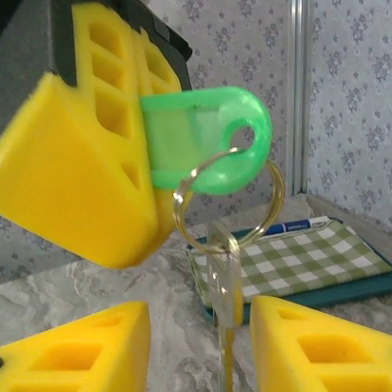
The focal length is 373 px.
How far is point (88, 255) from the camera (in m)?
0.08
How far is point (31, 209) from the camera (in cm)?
7.7
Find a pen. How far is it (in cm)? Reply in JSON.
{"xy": [295, 225], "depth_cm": 71.1}
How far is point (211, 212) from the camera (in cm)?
85.7
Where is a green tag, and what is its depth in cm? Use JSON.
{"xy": [200, 142], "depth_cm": 7.8}
